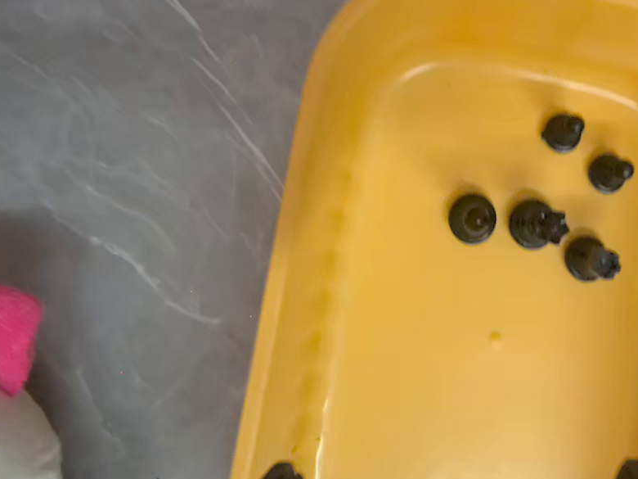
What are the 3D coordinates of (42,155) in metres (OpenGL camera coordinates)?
(-0.108, 0.034, -0.261)

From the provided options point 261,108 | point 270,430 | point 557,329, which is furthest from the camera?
point 261,108

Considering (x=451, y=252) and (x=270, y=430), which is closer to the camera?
(x=270, y=430)

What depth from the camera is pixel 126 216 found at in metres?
0.256

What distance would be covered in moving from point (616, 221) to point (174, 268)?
0.186 m

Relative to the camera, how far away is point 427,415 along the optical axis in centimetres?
23.1

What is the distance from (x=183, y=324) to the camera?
0.253 meters

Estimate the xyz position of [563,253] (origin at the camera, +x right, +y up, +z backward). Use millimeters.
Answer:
(103, -6, -217)

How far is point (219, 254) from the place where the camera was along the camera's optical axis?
9.80 inches

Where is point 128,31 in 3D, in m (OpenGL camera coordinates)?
(-0.076, 0.083, -0.252)

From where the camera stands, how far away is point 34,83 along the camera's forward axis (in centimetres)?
26.1

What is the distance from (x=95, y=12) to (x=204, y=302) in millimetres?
122

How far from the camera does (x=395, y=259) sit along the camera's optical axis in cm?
23.1

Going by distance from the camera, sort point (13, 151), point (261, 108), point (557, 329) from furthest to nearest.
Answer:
point (13, 151) → point (261, 108) → point (557, 329)

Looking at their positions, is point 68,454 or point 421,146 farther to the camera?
point 68,454

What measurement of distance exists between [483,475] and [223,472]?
0.350 ft

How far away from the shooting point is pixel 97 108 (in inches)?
10.08

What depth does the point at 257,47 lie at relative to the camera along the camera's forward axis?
0.242 metres

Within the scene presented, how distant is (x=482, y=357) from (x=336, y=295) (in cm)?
6.5

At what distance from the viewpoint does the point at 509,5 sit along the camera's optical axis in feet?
0.571

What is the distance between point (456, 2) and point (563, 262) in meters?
0.110

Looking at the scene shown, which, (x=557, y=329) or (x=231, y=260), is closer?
(x=557, y=329)

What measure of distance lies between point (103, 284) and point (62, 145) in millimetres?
56
